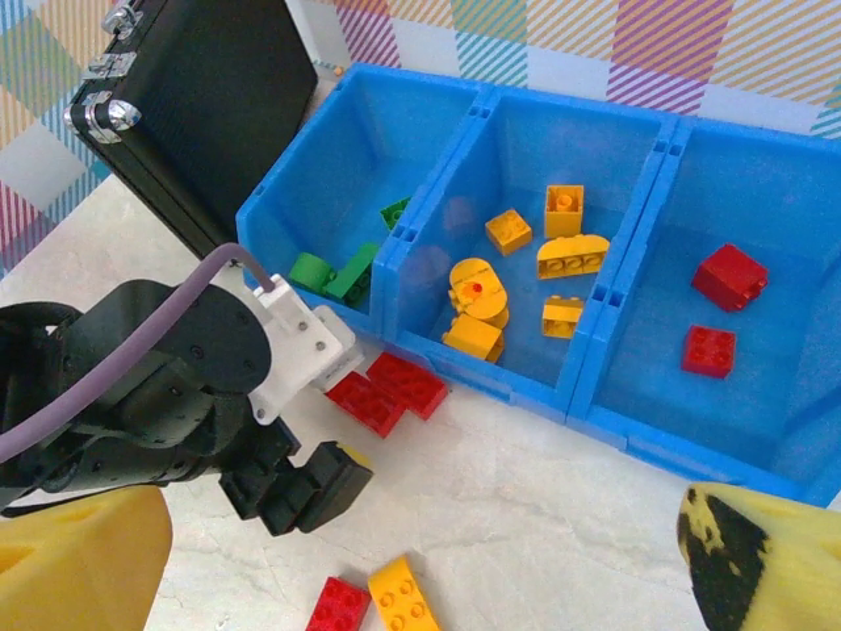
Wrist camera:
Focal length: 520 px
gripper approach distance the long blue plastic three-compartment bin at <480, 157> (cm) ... 38.4
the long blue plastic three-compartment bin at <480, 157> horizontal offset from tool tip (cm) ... right: 5.2
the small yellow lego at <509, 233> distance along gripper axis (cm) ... 39.8
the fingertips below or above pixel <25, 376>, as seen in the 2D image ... below
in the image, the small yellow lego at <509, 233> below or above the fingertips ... above
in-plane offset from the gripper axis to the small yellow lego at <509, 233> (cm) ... right: 8.5 and down: 7.0
